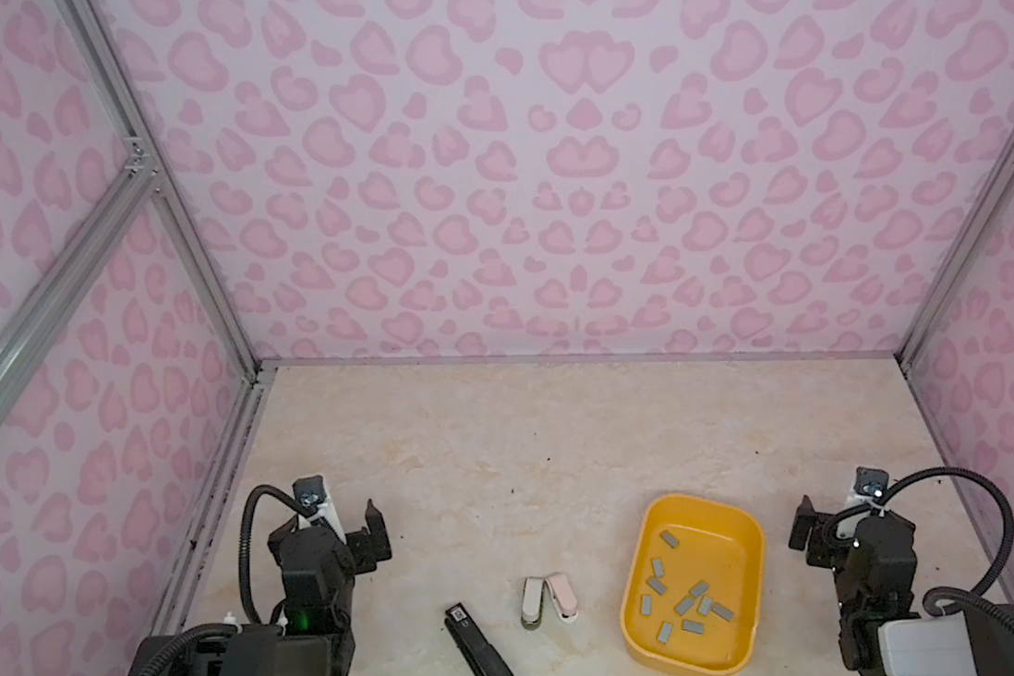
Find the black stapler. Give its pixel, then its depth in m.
(492, 671), 0.848 m
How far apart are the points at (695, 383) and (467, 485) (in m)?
0.439
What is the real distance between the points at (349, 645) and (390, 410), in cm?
50.7
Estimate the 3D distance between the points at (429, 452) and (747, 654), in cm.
56.2
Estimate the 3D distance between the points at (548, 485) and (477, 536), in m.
0.134
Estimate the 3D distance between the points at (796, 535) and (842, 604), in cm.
13.0
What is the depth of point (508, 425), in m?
1.145
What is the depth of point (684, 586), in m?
0.954
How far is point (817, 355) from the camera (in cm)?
125.7
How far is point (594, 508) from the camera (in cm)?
103.6
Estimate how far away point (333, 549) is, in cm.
72.7
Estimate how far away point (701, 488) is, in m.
1.062
